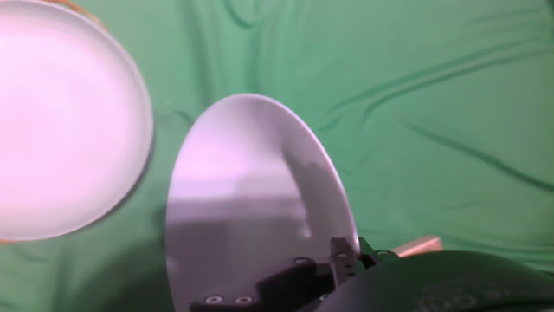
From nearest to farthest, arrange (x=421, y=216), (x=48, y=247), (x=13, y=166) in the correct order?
(x=13, y=166), (x=48, y=247), (x=421, y=216)

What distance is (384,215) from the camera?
48.9 cm

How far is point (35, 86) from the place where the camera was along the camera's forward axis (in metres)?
0.348

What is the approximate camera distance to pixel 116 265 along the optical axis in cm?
39.0

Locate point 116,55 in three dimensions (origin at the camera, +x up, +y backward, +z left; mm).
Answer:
(89, -344, 145)

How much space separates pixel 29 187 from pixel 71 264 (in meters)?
0.085

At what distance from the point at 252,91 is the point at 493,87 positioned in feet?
1.126

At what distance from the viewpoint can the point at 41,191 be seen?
34.9 centimetres

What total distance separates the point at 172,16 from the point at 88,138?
147 mm

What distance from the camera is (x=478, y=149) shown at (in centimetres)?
53.3

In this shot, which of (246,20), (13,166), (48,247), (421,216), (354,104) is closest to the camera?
(13,166)

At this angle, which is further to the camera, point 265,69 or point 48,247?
point 265,69

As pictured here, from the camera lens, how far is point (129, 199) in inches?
15.42

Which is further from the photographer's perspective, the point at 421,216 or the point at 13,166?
the point at 421,216

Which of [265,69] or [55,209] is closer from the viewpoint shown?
[55,209]

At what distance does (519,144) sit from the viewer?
1.829 feet

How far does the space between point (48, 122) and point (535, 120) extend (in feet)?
2.013

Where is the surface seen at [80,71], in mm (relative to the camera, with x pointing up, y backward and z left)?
(78, -357, 183)

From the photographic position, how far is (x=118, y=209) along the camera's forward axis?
389mm

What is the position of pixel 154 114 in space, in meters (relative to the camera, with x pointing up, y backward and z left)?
(0.043, -0.396, 0.129)

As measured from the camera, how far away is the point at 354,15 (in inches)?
18.48

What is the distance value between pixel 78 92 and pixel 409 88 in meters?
0.373

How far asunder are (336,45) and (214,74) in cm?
15.0
